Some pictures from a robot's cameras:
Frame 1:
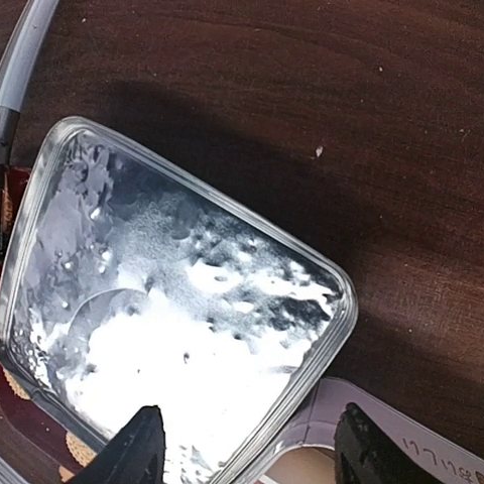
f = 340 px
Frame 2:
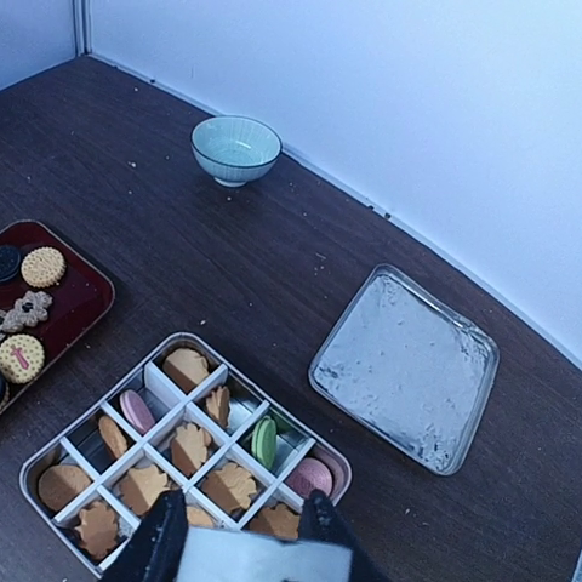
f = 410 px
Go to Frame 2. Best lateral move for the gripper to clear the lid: left.
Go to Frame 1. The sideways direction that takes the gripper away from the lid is right.
